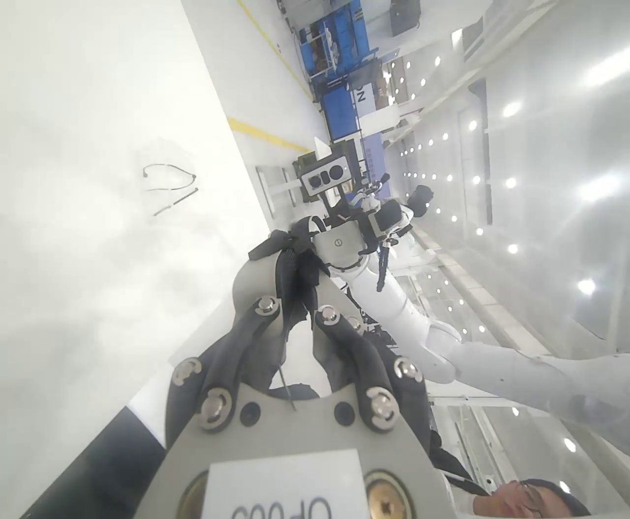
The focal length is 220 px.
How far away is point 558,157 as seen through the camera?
145.35 inches

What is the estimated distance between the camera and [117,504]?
417 mm

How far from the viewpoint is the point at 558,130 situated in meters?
3.637

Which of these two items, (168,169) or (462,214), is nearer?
(168,169)

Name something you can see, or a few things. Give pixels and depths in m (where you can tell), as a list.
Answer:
- thin dark zip tie [176,202]
- thin dark strip [285,388]
- tabletop [89,147]: 0.225 m

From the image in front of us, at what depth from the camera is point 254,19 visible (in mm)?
2677

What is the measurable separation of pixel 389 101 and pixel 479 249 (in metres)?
4.419

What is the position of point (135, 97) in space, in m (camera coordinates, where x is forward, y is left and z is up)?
(0.283, 0.217, 0.207)

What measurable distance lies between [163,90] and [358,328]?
438 mm

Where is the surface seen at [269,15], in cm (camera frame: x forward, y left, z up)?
(322.1, 48.7, 355.5)

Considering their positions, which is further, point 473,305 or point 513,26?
point 473,305

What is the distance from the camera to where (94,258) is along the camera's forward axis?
0.690 feet

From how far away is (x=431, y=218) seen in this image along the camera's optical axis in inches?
253.18

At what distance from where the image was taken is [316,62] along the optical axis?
4.697 meters

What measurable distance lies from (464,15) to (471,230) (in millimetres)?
4391

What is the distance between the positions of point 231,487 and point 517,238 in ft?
20.984

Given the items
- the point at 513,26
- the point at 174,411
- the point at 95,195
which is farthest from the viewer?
the point at 513,26

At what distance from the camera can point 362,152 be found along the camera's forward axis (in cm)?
565.1
